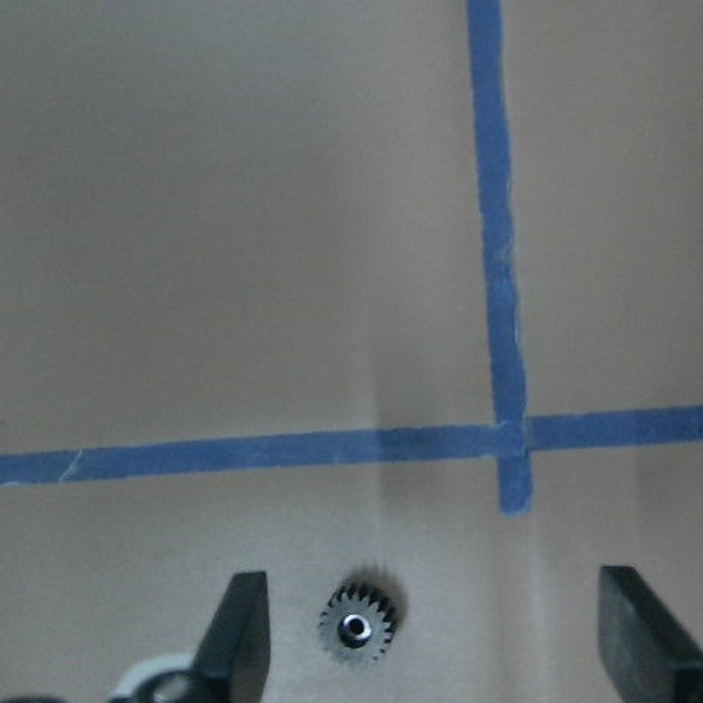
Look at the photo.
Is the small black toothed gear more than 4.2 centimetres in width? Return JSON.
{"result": false}

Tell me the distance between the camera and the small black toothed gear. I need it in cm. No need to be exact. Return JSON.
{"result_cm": 21}

